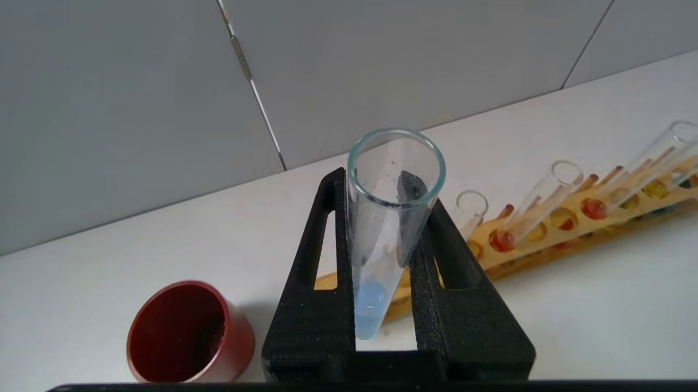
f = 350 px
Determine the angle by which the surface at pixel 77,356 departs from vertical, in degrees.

90

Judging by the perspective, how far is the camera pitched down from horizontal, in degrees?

58

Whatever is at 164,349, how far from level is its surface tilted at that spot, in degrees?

84

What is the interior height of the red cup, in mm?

93

